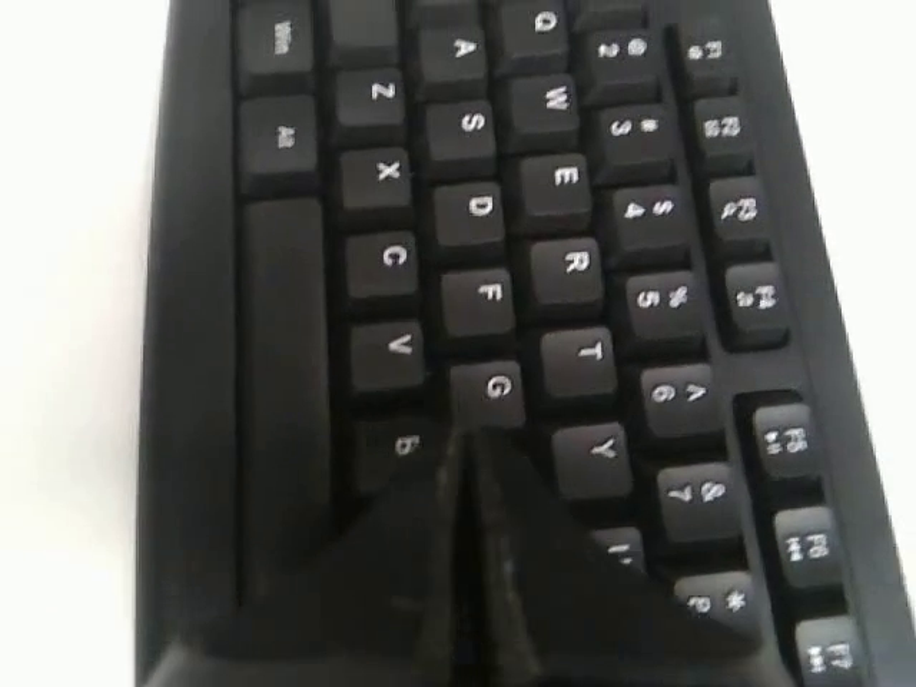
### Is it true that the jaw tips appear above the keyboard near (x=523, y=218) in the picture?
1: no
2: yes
1: no

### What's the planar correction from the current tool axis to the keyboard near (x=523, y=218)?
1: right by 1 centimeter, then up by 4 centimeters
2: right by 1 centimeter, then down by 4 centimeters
1: right by 1 centimeter, then up by 4 centimeters

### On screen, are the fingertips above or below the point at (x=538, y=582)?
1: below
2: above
2: above

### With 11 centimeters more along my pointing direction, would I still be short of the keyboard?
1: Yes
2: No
2: No

